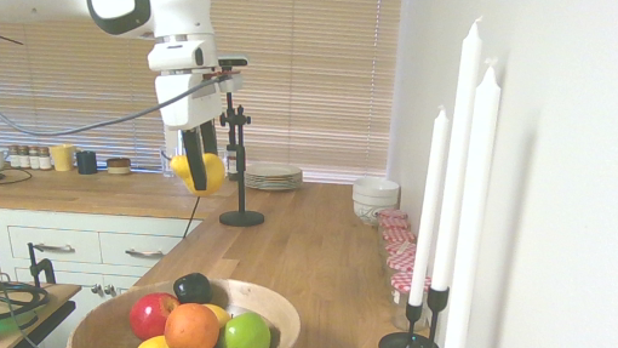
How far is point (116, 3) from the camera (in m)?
0.650
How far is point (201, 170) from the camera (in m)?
0.723
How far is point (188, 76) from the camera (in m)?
0.635
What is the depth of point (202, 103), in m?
0.712
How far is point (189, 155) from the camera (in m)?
0.712
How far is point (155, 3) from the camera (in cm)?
65.1
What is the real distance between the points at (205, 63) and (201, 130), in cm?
12.7
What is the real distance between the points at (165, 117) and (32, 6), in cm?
33.3
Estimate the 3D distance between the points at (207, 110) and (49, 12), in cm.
32.1
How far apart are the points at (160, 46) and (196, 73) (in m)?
0.063
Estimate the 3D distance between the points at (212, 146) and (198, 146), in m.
0.082
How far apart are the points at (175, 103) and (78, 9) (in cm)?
32.9
